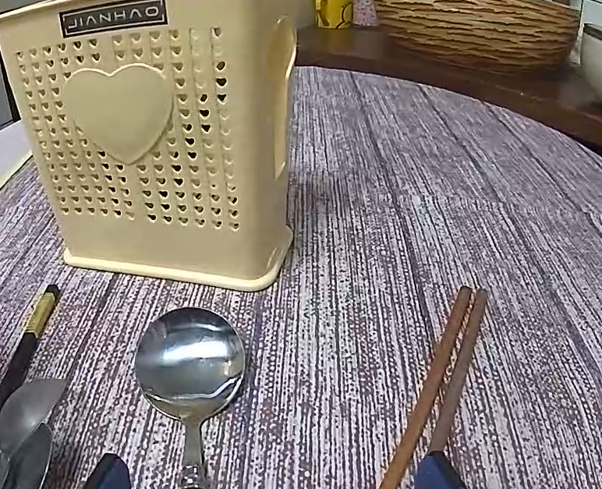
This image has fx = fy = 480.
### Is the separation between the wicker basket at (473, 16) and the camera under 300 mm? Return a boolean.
false

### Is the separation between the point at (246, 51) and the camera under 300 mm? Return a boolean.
true

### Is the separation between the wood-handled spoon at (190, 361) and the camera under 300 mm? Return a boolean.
true

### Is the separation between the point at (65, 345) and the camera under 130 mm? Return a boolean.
false

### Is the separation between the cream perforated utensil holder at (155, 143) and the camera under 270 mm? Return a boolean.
true

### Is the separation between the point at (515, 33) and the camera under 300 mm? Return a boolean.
false

